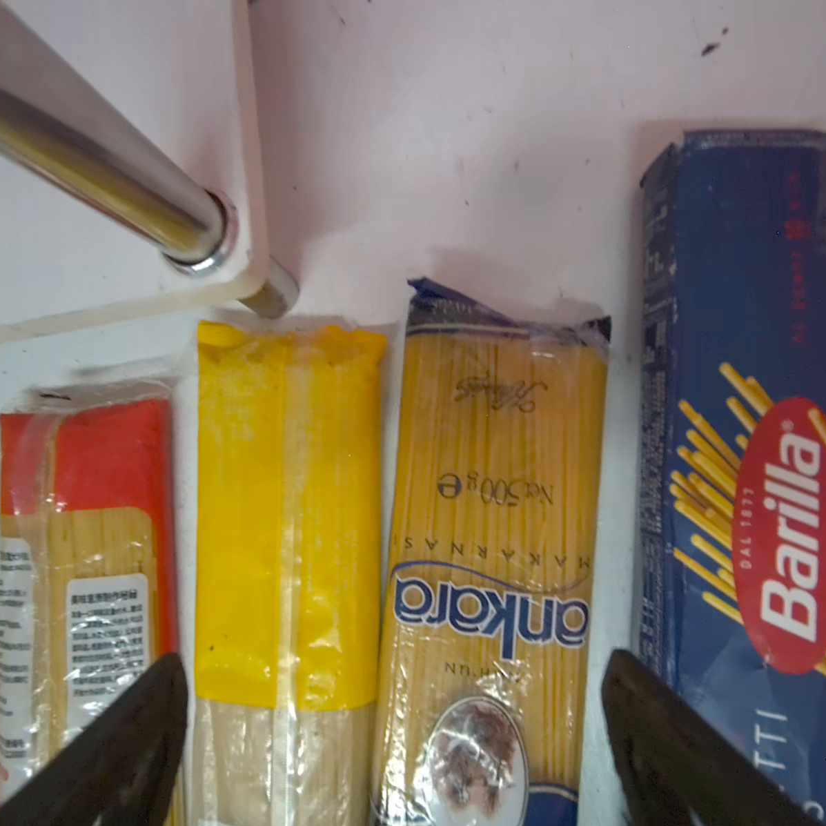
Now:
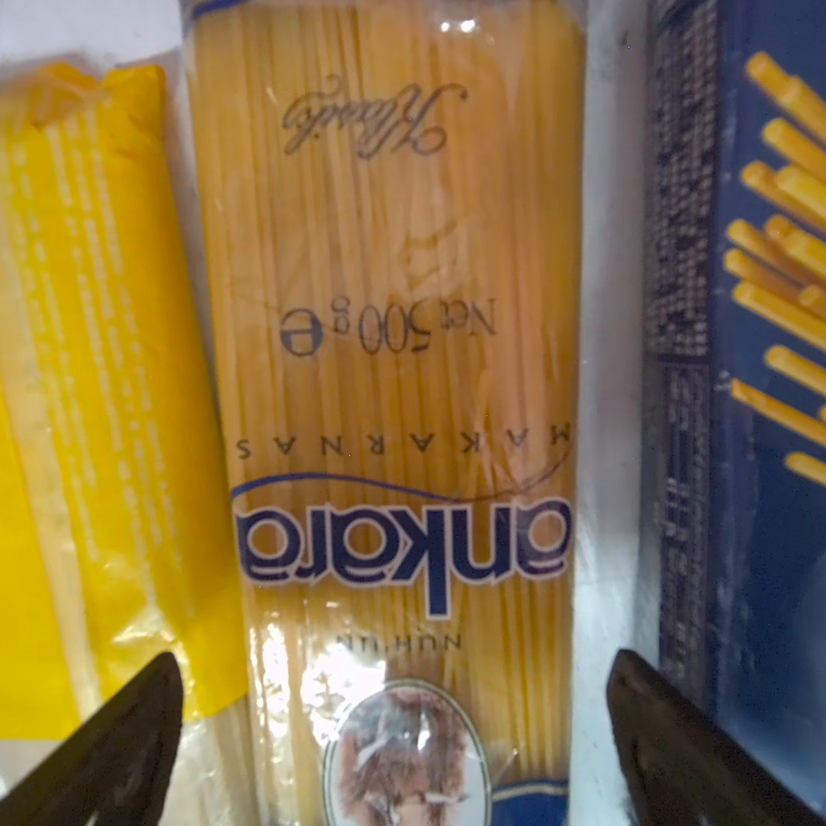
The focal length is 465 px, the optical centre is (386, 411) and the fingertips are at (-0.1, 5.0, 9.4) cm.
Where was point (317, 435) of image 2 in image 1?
[450, 542]
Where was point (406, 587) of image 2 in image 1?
[489, 638]
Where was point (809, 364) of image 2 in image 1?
[711, 547]
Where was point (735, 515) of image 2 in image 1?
[675, 621]
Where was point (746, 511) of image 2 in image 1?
[682, 620]
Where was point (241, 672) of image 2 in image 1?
[376, 682]
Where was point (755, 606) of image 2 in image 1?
[687, 675]
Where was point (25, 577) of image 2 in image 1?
[266, 597]
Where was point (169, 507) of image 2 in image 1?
[355, 569]
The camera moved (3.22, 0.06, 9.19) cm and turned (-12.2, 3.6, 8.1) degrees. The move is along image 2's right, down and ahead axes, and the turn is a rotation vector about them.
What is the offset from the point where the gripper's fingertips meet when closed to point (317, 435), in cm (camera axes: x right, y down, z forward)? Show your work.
In image 1: (450, 542)
Lens distortion: small
With the camera's turn undone = (450, 542) rotated by (12.2, -3.6, -8.1) degrees = (429, 432)
Disparity in x = 429 - 317 = 112 px
Pixels from centre = 429 - 386 = 43 px
Depth = (focal length * move right - pixels from centre * move ahead) / disparity = (465 * 3.22 - 43 * 9.19) / 112 = (1497.3 - 395.17) / 112 = 1102.13 / 112 = 9.8 cm
Right of the camera = (x - centre x) * depth / focal length = (317 - 386) * 9.8 / 465 = -1.5 cm
Down from the camera = (y - centre y) * depth / focal length = (435 - 411) * 9.8 / 465 = 0.5 cm
Offset = (right, down, depth) - fingertips = (-1.5, 0.5, 9.8) - (-0.1, 5.0, 9.4) = (-1.4, -4.5, 0.4) cm
Between the fingers? no
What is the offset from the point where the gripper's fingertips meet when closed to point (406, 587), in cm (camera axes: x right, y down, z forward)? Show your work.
In image 1: (489, 638)
Lens distortion: small, but non-square pixels can throw off triangulation
Depth by eye ≈ 10.3 cm
Right of the camera ≈ 0.4 cm
Down from the camera ≈ 3.7 cm
Offset = (right, down, depth) - fingertips = (0.4, 3.7, 10.3) - (-0.1, 5.0, 9.4) = (0.5, -1.3, 0.9) cm
Between the fingers? maybe
